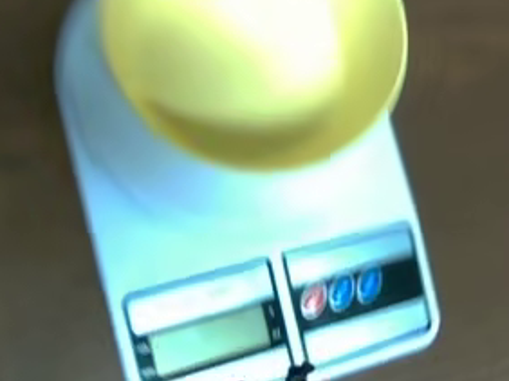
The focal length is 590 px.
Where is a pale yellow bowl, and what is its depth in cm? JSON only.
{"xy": [249, 26], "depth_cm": 26.1}
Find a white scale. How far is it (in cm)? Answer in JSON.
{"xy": [235, 329], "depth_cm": 26.3}
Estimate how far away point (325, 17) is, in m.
0.265
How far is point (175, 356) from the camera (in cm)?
25.5
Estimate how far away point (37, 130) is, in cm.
27.3
